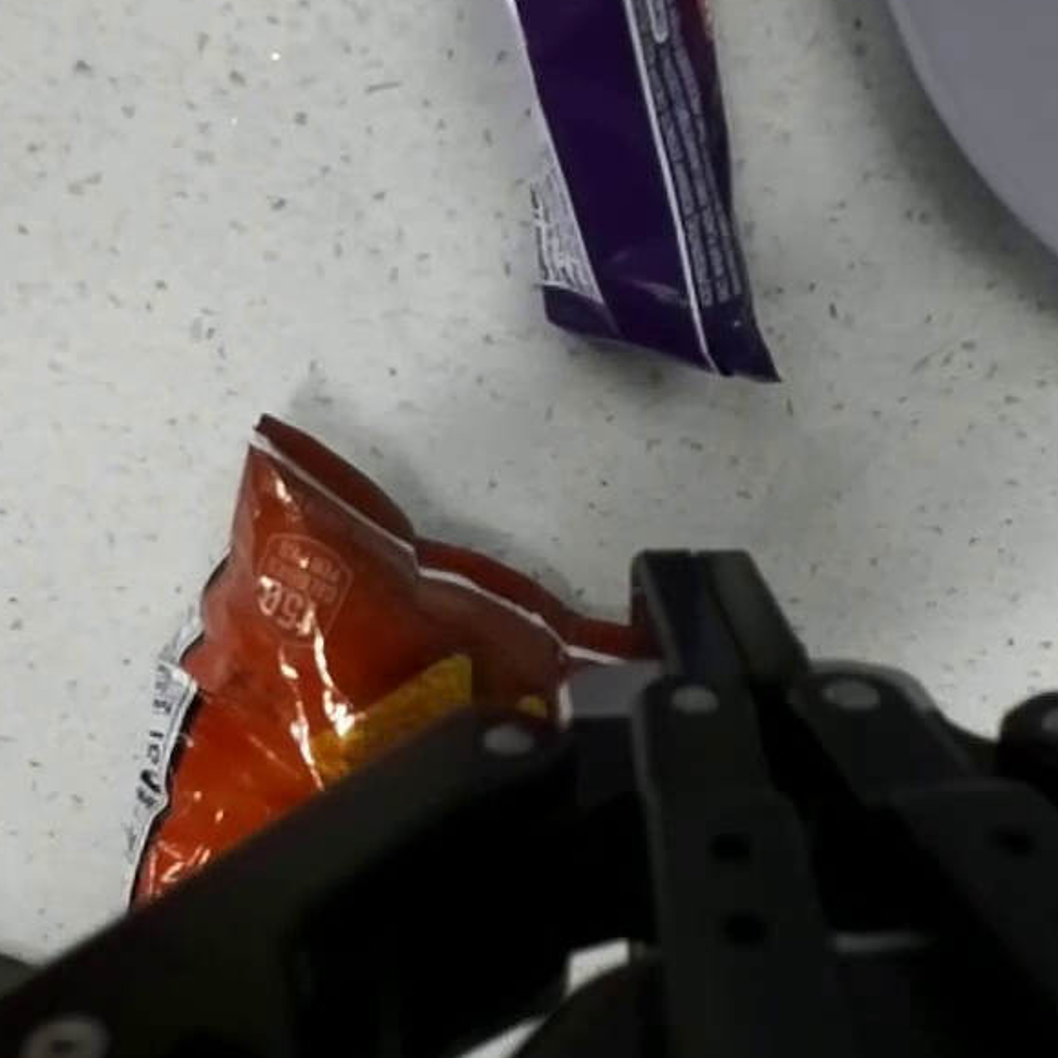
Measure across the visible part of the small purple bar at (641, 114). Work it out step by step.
Real size ≈ 3.1 cm
Endpoints: (546, 131), (720, 101)
Size in the image = √((720 - 546)² + (131 - 101)²) = 177 px
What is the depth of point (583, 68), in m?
0.214
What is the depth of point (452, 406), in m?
0.283
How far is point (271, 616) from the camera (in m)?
0.256
